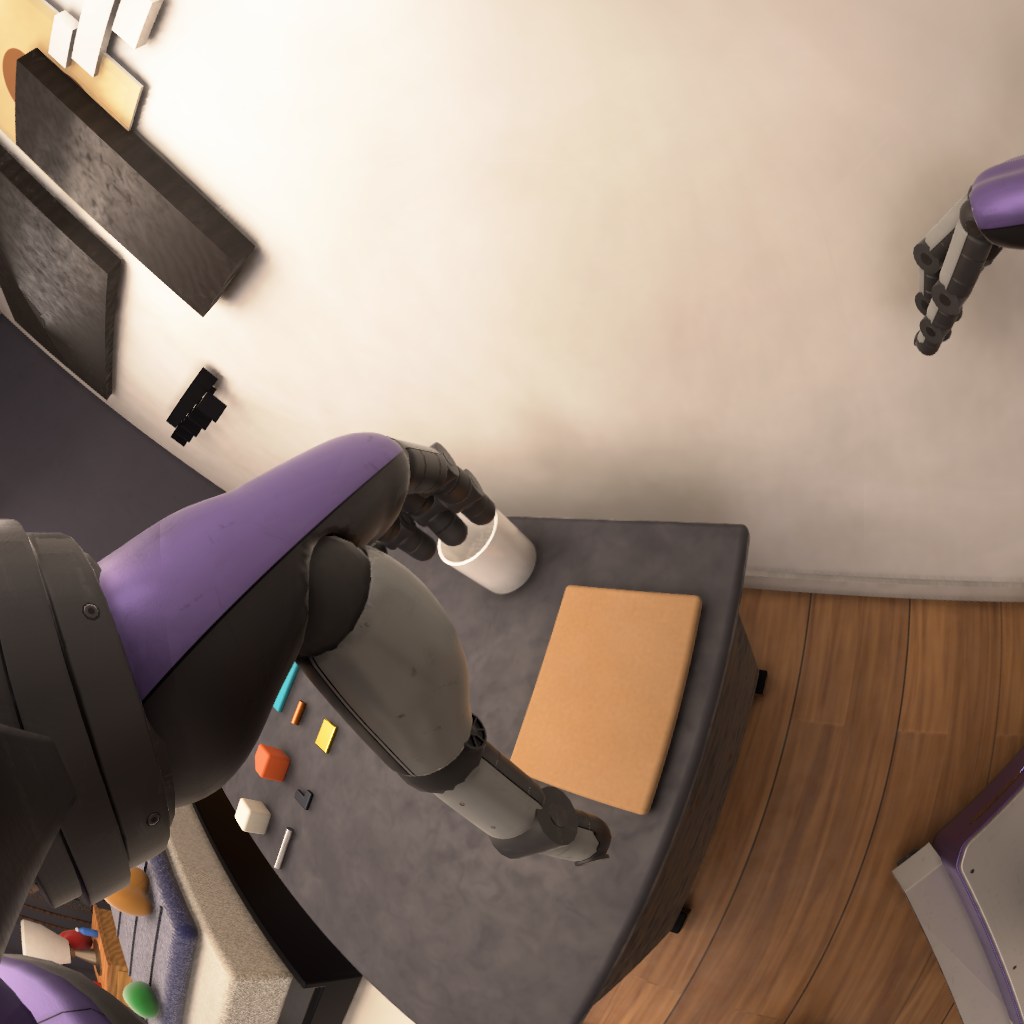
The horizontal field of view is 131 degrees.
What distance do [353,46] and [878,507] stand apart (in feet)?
3.330

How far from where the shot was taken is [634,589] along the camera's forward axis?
18.72 inches

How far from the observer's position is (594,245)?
44.5 cm

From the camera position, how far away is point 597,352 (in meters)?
0.601

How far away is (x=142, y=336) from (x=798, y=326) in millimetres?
1655

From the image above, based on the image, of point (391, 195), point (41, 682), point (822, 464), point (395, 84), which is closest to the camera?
point (41, 682)

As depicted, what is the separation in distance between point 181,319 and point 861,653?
188.6cm

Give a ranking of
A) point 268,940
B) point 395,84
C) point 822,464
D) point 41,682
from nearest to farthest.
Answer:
point 41,682 → point 395,84 → point 822,464 → point 268,940

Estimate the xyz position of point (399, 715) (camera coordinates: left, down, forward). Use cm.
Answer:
(3.5, 6.4, 12.8)

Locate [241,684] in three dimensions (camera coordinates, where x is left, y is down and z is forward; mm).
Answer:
(59, 37, 80)

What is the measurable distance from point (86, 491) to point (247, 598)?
3.164 m

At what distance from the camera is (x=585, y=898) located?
31.3 centimetres

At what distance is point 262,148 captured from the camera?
0.400 meters

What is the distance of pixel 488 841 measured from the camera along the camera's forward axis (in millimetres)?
398

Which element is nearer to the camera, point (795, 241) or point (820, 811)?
point (795, 241)

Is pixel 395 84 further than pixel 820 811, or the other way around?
pixel 820 811

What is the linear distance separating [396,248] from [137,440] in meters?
2.788

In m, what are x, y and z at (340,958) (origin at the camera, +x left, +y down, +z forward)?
(0.603, 1.571, 0.930)

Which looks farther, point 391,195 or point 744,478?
point 744,478

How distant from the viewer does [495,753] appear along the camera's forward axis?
164mm

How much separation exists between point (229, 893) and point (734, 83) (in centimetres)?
237.8

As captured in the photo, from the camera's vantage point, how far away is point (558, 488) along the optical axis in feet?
3.313

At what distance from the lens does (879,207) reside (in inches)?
9.92
